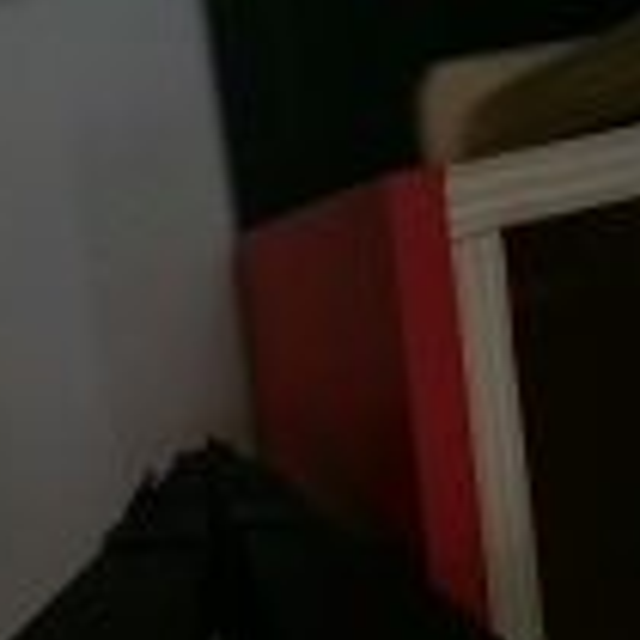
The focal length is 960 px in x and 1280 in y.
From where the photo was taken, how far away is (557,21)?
210mm

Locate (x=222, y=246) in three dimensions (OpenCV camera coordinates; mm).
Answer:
(-20, -11, 192)

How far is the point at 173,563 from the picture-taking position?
10.4cm

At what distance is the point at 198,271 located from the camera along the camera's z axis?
0.190 metres

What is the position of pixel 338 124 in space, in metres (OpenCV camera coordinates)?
(0.003, -0.029, 0.198)

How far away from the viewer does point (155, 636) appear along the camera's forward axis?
0.294ft

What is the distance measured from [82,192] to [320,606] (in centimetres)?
10.8

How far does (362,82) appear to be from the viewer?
0.200 meters

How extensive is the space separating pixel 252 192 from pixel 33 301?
0.047m

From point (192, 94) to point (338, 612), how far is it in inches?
4.47

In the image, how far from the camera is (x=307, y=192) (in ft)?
0.645

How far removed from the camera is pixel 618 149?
10.9cm

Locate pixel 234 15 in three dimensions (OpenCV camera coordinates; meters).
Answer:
(-0.017, -0.045, 0.193)

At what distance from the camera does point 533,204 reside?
10.7cm

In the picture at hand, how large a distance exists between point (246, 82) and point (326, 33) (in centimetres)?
1.8

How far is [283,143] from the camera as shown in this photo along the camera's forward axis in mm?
195
